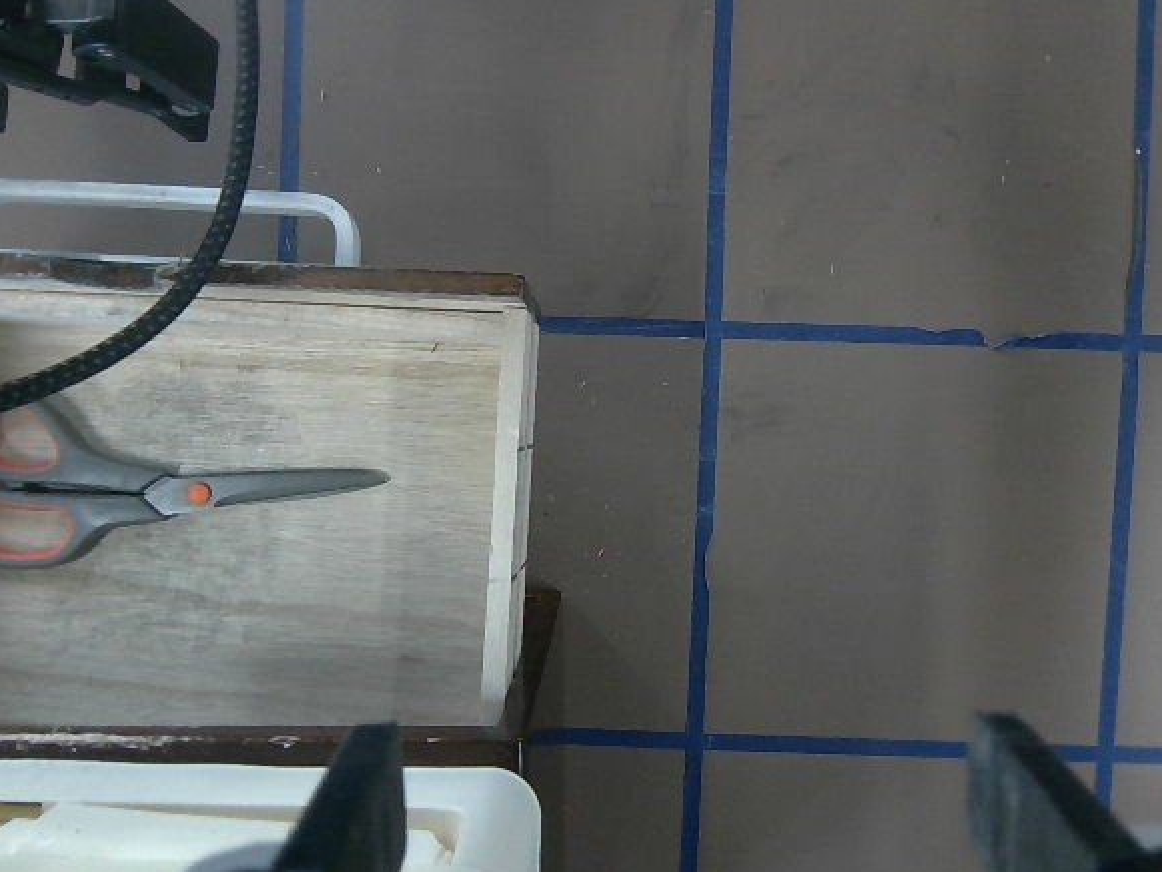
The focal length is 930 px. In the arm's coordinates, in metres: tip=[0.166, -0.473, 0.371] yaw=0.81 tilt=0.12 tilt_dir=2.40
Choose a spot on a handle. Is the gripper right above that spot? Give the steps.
Handle: pixel (15, 530)
Going straight down, the gripper lands at: (638, 516)
Gap right in the image: about -0.276 m
Gap up in the image: about 0.012 m
Image right, in the arm's axes = (cos(yaw), sin(yaw)) = (cos(0.81), sin(0.81)) = (0.689, 0.724)
Image up, in the arm's axes = (-sin(yaw), cos(yaw)) = (-0.724, 0.689)
Move = gap right * image right + gap up * image up = -0.276 * (0.689, 0.724) + 0.012 * (-0.724, 0.689) = (-0.199, -0.192) m
Target = tip + move = (0.166, -0.473) + (-0.199, -0.192) = (-0.033, -0.665) m
Distance to move = sqrt((-0.199)^2 + (-0.192)^2) = 0.277 m
Lined up (within 0.02 m)? 0.277 >= 0.02, so no
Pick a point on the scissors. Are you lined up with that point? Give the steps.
Scissors: pixel (59, 496)
Going straight down, the gripper lands at: (638, 516)
Gap right in the image: about -0.254 m
Gap up in the image: about 0.026 m
Image right, in the arm's axes = (cos(yaw), sin(yaw)) = (cos(0.81), sin(0.81)) = (0.689, 0.724)
Image up, in the arm's axes = (-sin(yaw), cos(yaw)) = (-0.724, 0.689)
Move = gap right * image right + gap up * image up = -0.254 * (0.689, 0.724) + 0.026 * (-0.724, 0.689) = (-0.194, -0.166) m
Target = tip + move = (0.166, -0.473) + (-0.194, -0.166) = (-0.028, -0.639) m
Distance to move = sqrt((-0.194)^2 + (-0.166)^2) = 0.255 m
Lined up (within 0.02 m)? 0.255 >= 0.02, so no
